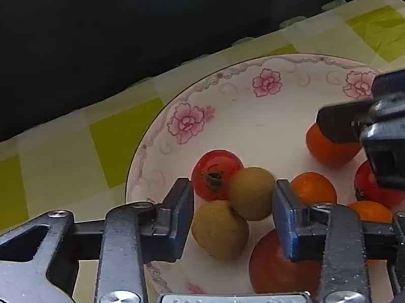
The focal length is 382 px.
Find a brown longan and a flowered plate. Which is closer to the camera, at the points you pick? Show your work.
Brown longan: at (251, 193), depth: about 17.0 cm
Flowered plate: at (214, 103), depth: about 23.4 cm
Comparison: 17.0 < 23.4
Closer to the camera: brown longan
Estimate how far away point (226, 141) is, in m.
0.228
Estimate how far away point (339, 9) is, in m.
0.325
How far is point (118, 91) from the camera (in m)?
0.278
